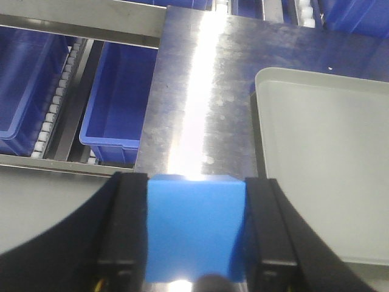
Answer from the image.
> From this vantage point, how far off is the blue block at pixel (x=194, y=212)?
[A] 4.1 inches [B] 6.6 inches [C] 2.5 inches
A
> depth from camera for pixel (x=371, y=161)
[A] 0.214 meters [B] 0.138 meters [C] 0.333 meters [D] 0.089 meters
C
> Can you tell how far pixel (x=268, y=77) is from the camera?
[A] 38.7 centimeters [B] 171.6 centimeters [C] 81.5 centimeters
A
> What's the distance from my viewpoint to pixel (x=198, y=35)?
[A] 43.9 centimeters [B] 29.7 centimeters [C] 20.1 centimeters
A
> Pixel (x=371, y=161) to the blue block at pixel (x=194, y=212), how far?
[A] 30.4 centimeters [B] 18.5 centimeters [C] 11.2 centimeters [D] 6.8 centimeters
A
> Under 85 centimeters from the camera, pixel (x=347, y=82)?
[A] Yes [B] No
A
